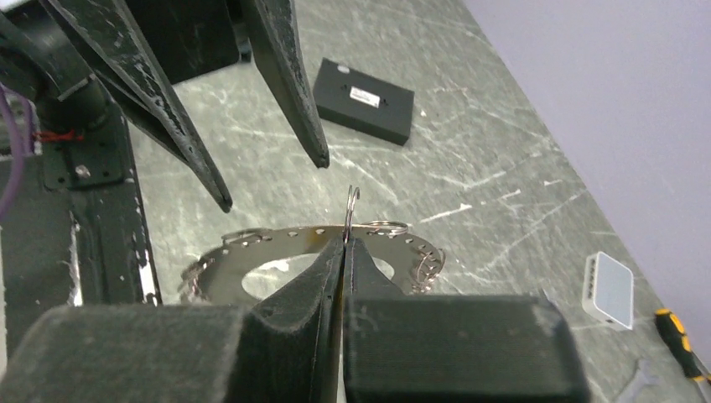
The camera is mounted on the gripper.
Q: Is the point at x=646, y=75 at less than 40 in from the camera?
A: Yes
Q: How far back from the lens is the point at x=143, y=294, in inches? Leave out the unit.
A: 14.5
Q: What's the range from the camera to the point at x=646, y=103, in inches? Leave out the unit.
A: 22.3
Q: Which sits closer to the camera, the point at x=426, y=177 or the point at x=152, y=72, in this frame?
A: point at x=152, y=72
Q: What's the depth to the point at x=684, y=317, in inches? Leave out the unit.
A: 22.8
